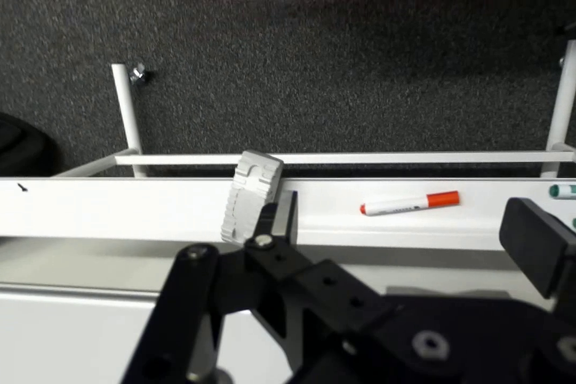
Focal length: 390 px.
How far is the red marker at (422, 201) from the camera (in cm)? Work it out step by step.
Actual span: about 13.4 cm
Endpoints: (360, 210), (460, 197)
Span in pixels = sqrt((460 - 360)^2 + (210 - 197)^2) = 101 px
Depth = focal length * actual span / span in pixels = 390 * 13.4 / 101 = 51.7 cm
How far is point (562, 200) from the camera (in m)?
0.515
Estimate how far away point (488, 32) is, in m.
1.027
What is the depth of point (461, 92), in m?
1.086
